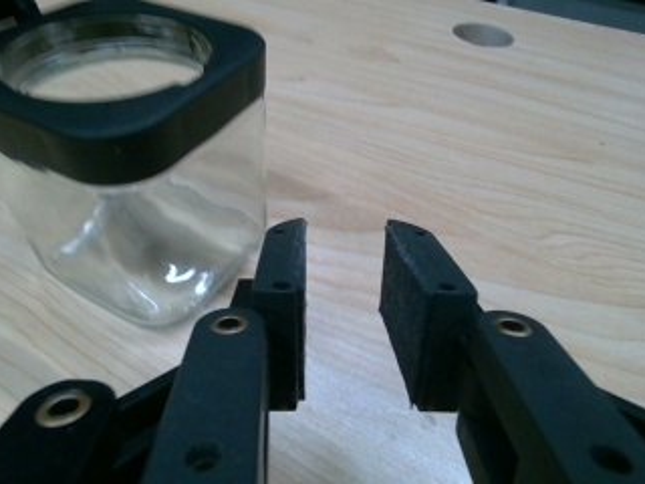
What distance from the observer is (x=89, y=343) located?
0.146 meters

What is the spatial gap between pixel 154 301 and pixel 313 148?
119 mm

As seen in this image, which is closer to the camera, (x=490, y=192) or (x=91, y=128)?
(x=91, y=128)

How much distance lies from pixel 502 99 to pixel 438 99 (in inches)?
1.68

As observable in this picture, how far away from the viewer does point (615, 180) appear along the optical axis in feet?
0.756

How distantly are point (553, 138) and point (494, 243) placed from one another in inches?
4.08

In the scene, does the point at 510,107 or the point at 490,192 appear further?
the point at 510,107

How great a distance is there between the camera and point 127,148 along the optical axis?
0.321 ft

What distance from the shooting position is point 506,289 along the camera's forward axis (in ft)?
0.573

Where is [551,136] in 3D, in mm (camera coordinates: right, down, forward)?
(133, -61, 257)

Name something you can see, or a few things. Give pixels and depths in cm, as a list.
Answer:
- jar [119,160]: 9.9 cm

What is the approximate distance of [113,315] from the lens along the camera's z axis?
15.5 centimetres

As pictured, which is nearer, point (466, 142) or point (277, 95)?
point (466, 142)

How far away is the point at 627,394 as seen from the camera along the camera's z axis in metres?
0.147

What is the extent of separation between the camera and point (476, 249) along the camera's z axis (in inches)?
7.46

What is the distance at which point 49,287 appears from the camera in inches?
6.33

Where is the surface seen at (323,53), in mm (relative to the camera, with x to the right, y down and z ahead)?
(1, -136, 315)

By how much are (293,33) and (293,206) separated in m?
0.202
